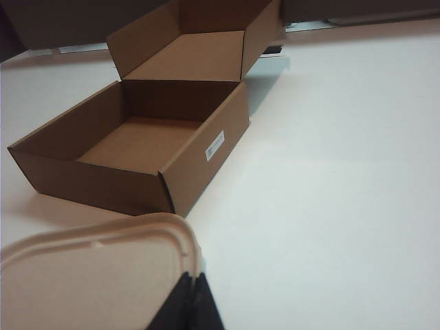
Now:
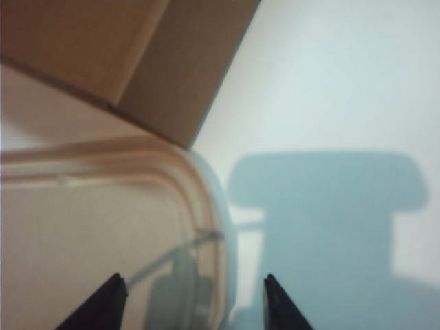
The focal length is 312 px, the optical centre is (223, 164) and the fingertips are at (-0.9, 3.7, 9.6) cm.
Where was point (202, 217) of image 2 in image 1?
[186, 248]
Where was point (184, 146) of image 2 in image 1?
[181, 215]
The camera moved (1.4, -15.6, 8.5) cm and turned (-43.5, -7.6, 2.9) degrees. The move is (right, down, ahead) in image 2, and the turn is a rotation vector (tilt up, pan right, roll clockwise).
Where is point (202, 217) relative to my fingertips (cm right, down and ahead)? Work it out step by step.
Same point in image 1: (186, 248)
Lens distortion: small
Without the rotation = (186, 248) rotated by (43.5, 7.6, -2.9) degrees = (226, -4)
Disparity in y = -4 - 217 = -221 px
Pixels from centre = -4 - 164 = -168 px
Depth = (focal length * move down - pixels from centre * move ahead) / disparity = (312 * (-15.6) - (-168) * 8.5) / (-221) = (-4867.2 - (-1428)) / (-221) = -3439.2 / (-221) = 15.6 cm
Right of the camera = (x - centre x) * depth / focal length = (202 - 223) * 15.6 / 312 = -1.0 cm
Down from the camera = (y - centre y) * depth / focal length = (217 - 164) * 15.6 / 312 = 2.6 cm
From the fingertips = (right, down, depth) - fingertips = (-1.0, 2.6, 15.6) - (-0.9, 3.7, 9.6) = (-0.1, -1.1, 6.0) cm
Between the fingers? no
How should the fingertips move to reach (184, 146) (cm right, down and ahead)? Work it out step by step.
Same point in image 1: (181, 215)
Lens distortion: small
Without the rotation = (181, 215) rotated by (43.5, 7.6, -2.9) degrees = (217, -46)
Disparity in y = -46 - 146 = -192 px
Pixels from centre = -46 - 164 = -210 px
Depth = (focal length * move down - pixels from centre * move ahead) / disparity = (312 * (-15.6) - (-210) * 8.5) / (-192) = (-4867.2 - (-1785)) / (-192) = -3082.2 / (-192) = 16.1 cm
Right of the camera = (x - centre x) * depth / focal length = (184 - 223) * 16.1 / 312 = -2.0 cm
Down from the camera = (y - centre y) * depth / focal length = (146 - 164) * 16.1 / 312 = -0.9 cm
From the fingertips = (right, down, depth) - fingertips = (-2.0, -0.9, 16.1) - (-0.9, 3.7, 9.6) = (-1.1, -4.6, 6.5) cm
Between the fingers? no
